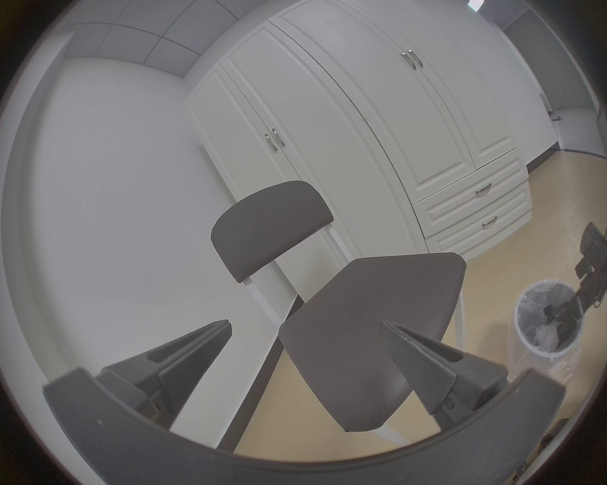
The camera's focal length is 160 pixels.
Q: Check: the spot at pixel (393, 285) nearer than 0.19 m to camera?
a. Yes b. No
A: b
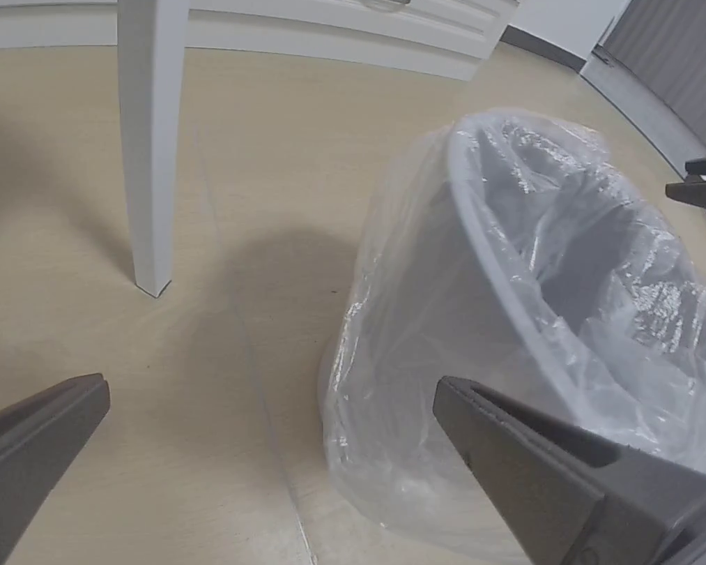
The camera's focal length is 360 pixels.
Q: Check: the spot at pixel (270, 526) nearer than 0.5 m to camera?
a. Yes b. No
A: a
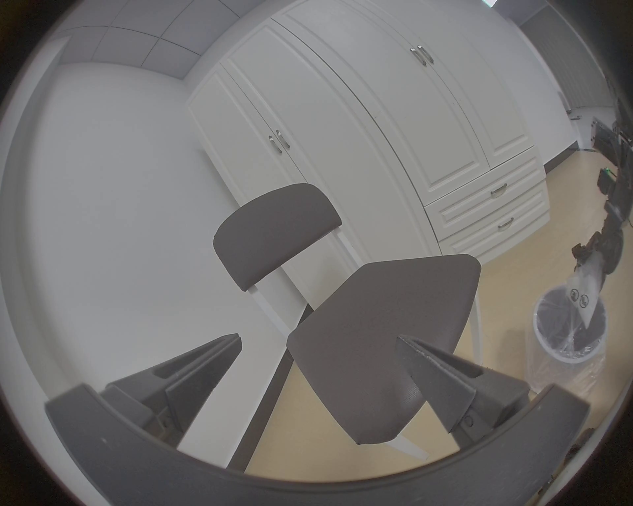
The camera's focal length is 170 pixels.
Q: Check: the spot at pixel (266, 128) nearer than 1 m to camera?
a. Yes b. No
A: a
